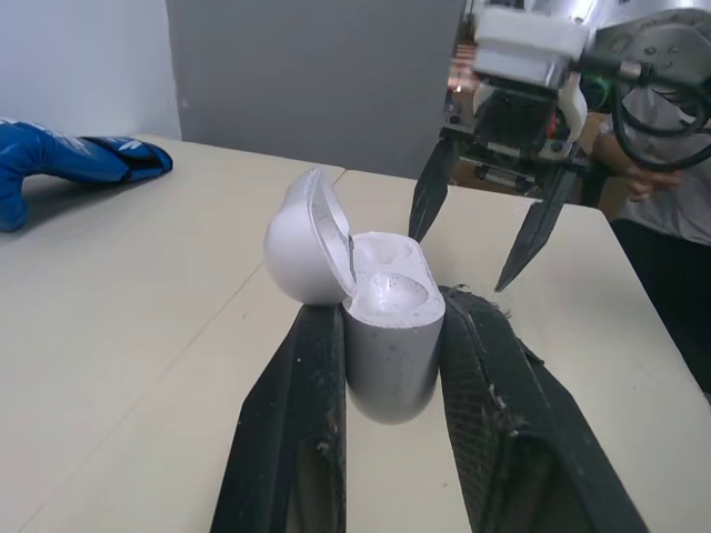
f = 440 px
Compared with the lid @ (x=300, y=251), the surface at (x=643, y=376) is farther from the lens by 24.4cm.
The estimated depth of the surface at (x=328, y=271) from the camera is 8.1cm.
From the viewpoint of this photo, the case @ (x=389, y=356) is 8.0cm away.
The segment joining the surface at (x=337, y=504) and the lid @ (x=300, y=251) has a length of 4.2cm.
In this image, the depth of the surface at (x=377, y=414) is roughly 8.8cm.
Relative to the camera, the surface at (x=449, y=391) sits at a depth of 8.0cm.
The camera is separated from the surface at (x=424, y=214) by 25.5cm.
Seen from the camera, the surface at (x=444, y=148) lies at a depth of 25.4cm.
